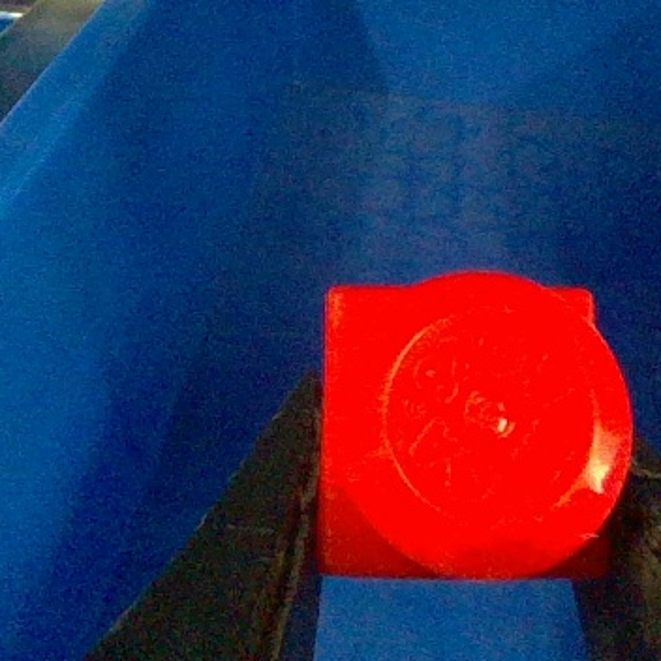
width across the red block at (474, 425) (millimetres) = 31
